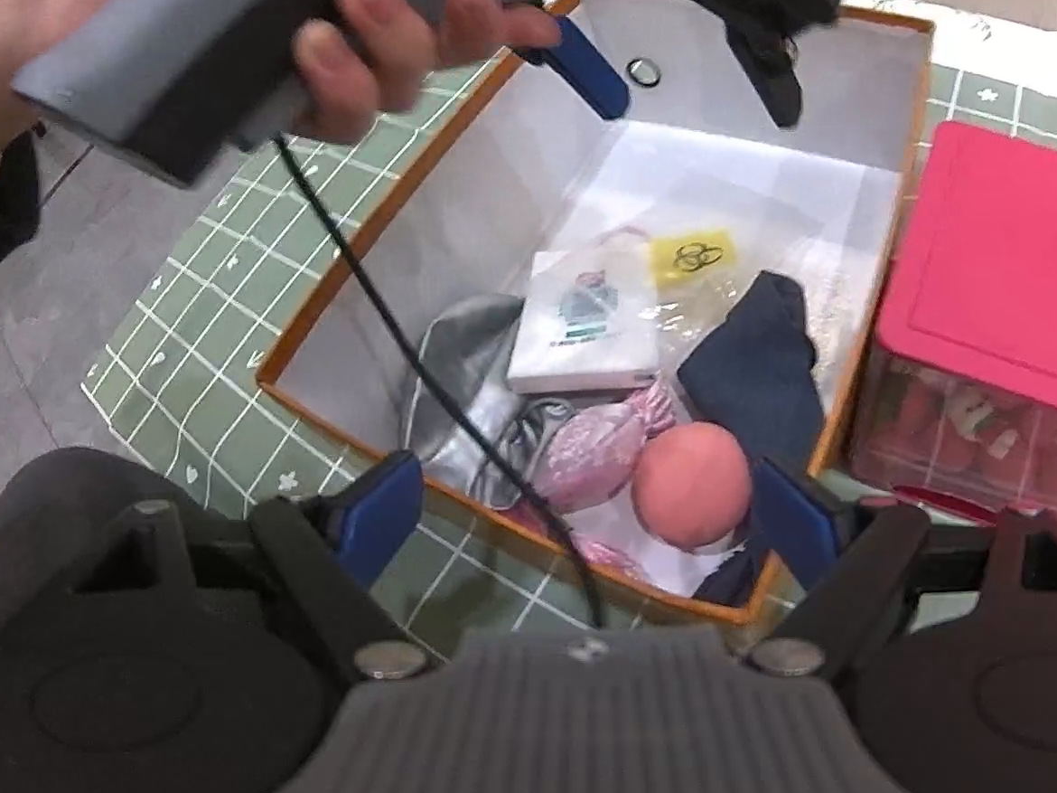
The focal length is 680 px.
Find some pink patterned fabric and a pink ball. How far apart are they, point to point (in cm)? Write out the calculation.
Pink patterned fabric: pixel (596, 451), depth ~ 29.1 cm
Pink ball: pixel (693, 487), depth ~ 26.8 cm
Offset across the image ~ 4.1 cm
Depth offset = 29.1 - 26.8 = 2.3 cm
Straight-line distance = sqrt(offset across the image**2 + depth offset**2) = sqrt(4.1**2 + 2.3**2) = 4.7 cm
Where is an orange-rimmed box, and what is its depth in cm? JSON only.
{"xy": [397, 226], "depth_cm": 30.6}
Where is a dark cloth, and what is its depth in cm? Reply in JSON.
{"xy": [759, 370], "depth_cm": 30.5}
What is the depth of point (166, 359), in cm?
44.7
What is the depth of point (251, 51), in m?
0.114
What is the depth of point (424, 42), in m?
0.145
